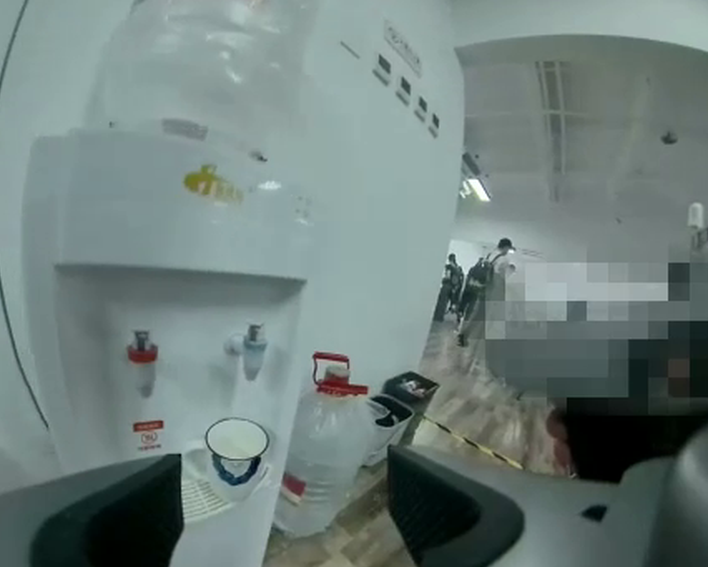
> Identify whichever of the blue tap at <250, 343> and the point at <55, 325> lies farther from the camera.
blue tap at <250, 343>
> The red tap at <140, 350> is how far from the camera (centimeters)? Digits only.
14.2
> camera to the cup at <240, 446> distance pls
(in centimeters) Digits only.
23.9
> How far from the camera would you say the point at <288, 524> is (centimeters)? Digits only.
47.6
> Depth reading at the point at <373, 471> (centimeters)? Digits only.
85.3
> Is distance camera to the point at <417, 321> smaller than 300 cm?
yes
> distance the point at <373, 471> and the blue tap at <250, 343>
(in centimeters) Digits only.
95.2
